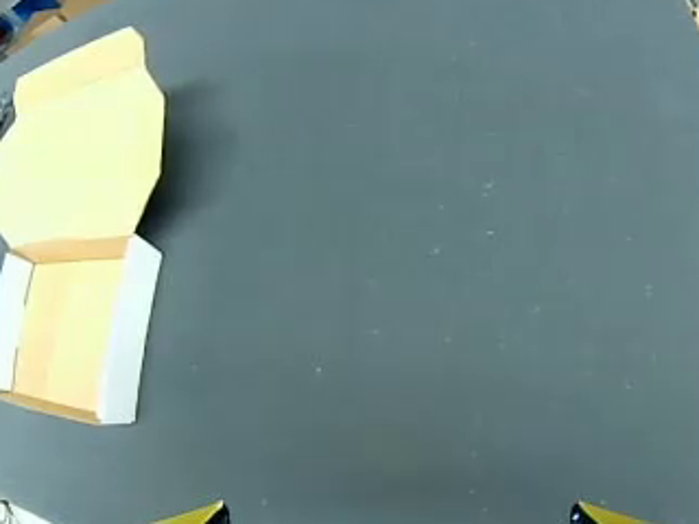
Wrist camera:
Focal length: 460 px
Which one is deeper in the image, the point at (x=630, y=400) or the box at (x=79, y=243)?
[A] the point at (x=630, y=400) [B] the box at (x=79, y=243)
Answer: [B] the box at (x=79, y=243)
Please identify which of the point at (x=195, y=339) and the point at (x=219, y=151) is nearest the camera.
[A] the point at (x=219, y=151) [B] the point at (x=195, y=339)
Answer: [B] the point at (x=195, y=339)
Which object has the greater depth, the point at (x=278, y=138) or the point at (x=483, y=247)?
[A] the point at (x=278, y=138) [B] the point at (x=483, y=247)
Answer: [A] the point at (x=278, y=138)
